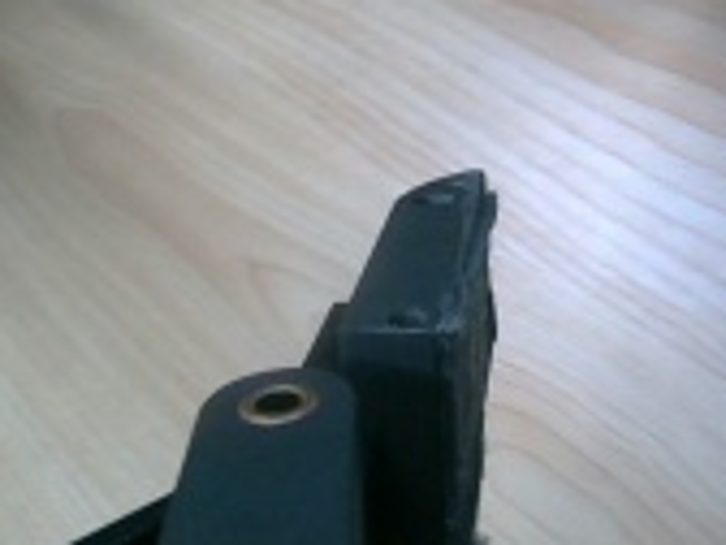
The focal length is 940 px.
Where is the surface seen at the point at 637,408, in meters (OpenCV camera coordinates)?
(0.063, 0.031, 0.210)

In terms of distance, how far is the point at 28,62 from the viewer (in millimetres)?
398

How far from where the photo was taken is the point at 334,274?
0.894ft

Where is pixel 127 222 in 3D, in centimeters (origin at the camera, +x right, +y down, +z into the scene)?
(-7.3, -1.7, 32.6)

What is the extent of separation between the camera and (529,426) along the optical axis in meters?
0.222

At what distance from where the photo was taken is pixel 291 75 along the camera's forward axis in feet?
1.049

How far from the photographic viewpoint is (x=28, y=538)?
0.941 feet

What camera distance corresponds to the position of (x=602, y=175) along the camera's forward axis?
0.242m

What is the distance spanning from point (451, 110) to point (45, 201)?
0.154 meters

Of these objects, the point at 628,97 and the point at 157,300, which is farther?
the point at 157,300

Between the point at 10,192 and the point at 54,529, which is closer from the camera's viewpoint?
the point at 54,529

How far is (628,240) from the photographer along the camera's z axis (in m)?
0.230

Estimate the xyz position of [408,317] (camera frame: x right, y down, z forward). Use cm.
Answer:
(0.4, 0.3, 7.5)

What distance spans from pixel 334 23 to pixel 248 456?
0.271 m

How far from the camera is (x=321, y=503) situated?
2.45 inches

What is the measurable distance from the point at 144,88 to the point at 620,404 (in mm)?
218

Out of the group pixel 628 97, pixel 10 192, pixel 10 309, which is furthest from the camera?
pixel 10 192

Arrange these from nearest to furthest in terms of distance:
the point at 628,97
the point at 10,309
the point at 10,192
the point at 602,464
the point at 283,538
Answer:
the point at 283,538
the point at 602,464
the point at 628,97
the point at 10,309
the point at 10,192

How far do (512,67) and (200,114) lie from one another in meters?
0.114

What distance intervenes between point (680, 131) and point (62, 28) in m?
0.264

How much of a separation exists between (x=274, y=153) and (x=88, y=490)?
0.110 metres

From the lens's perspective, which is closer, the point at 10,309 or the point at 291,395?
the point at 291,395

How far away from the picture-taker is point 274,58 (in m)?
0.328
